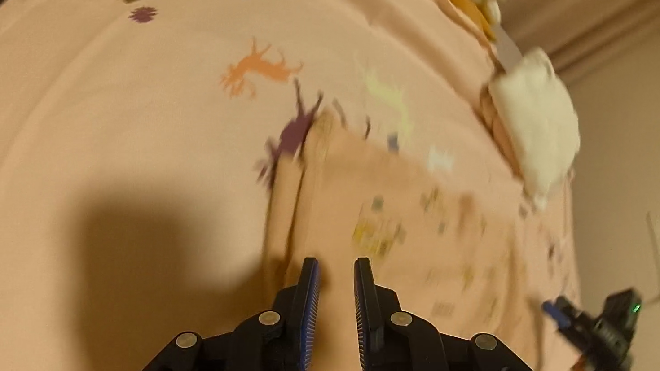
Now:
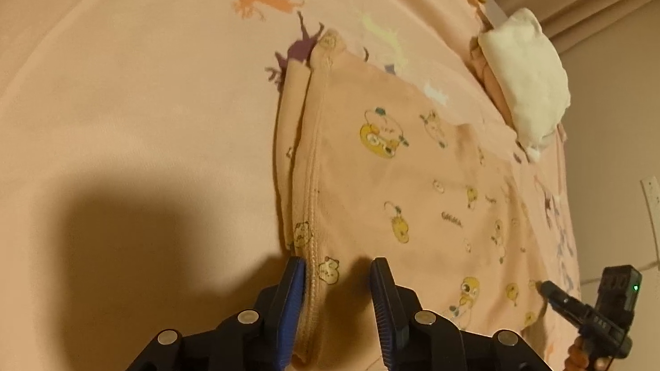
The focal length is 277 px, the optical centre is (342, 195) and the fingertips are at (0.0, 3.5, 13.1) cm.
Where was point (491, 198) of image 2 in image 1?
[488, 272]
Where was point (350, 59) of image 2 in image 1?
[348, 142]
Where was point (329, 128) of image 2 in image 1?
[320, 239]
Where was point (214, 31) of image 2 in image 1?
[200, 117]
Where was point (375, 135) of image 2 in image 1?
[368, 238]
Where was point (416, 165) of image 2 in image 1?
[412, 259]
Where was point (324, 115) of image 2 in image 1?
[315, 225]
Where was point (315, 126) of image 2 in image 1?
[305, 243]
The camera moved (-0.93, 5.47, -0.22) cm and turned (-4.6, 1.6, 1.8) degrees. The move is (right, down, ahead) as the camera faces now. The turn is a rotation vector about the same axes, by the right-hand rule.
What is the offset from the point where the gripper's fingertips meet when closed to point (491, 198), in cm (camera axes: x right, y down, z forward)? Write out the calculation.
In image 1: (488, 272)
Lens distortion: too large to triangulate
Depth by eye ≈ 26.8 cm
Right of the camera ≈ 16.0 cm
Down from the camera ≈ 0.3 cm
Offset = (right, down, depth) - fingertips = (16.0, 0.3, 26.8) - (0.0, 3.5, 13.1) = (16.0, -3.2, 13.7) cm
Between the fingers? no
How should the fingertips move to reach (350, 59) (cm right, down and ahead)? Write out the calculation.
In image 1: (348, 142)
Lens distortion: too large to triangulate
Depth by eye ≈ 21.4 cm
Right of the camera ≈ 0.7 cm
Down from the camera ≈ -11.5 cm
Offset = (right, down, depth) - fingertips = (0.7, -11.5, 21.4) - (0.0, 3.5, 13.1) = (0.7, -15.0, 8.3) cm
Between the fingers? no
